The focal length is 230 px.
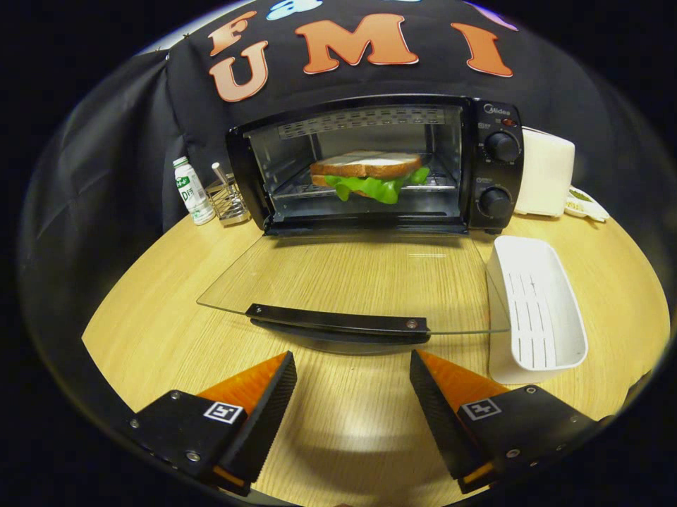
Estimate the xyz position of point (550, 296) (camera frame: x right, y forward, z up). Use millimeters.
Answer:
(163, 118, -36)

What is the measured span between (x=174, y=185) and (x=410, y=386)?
1054 millimetres

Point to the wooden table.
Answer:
(149,331)

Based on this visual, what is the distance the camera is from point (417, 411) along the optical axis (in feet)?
0.39

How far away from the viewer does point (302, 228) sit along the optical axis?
274mm

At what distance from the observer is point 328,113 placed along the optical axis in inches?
7.53

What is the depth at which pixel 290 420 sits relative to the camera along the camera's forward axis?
0.13 metres

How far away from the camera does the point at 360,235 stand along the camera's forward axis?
277mm

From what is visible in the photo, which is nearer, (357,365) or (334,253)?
(357,365)

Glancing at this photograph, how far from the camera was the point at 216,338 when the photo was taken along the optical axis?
0.655 feet

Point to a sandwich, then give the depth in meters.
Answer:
(367, 176), 0.213 meters

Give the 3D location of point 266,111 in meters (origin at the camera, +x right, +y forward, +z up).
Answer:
(-0.241, 0.589, 0.532)

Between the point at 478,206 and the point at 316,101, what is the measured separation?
0.61 metres

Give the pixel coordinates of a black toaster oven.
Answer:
[495,169]

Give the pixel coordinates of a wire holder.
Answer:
[228, 201]

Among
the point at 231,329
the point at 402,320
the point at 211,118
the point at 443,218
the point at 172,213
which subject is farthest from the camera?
the point at 172,213

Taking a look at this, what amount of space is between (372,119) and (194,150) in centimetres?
86.5

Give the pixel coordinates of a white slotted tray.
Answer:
[541,310]

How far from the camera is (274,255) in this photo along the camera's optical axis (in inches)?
11.12

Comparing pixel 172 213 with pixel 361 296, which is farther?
pixel 172 213

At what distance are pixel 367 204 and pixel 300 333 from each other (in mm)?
197

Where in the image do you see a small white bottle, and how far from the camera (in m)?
(192, 190), 0.402 m

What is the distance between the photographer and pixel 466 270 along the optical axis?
0.21m
